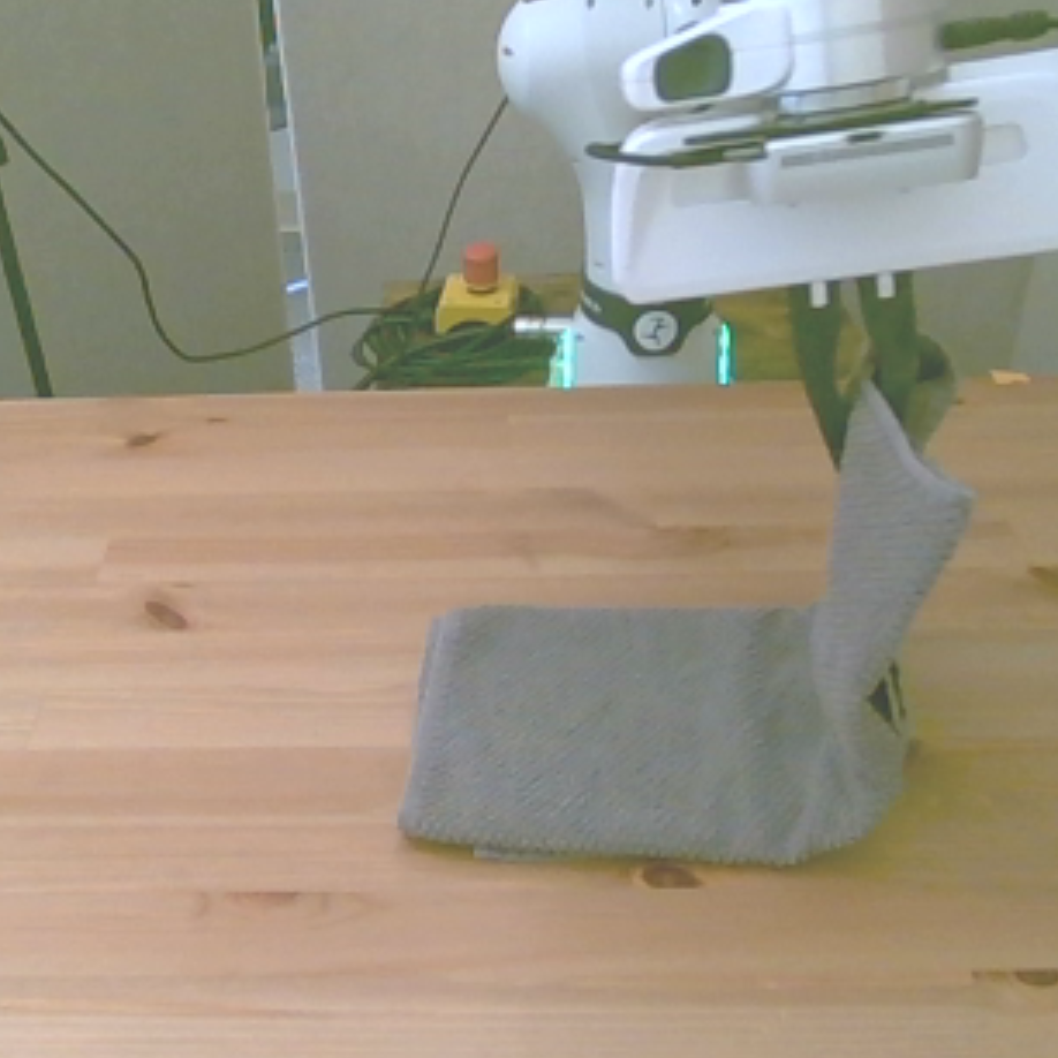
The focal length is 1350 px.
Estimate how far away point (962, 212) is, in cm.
55.2
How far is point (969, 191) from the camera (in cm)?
55.0
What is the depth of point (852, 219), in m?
0.558
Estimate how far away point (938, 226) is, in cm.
55.5
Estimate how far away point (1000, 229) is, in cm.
55.3
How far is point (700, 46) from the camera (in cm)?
52.9
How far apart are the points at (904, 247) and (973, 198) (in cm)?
3.2
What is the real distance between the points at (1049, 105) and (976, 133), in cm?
2.8
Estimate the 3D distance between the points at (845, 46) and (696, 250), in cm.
10.0
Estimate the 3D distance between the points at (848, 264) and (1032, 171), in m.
0.079
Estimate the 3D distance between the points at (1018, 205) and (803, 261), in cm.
8.7
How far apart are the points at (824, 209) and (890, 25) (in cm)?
7.7
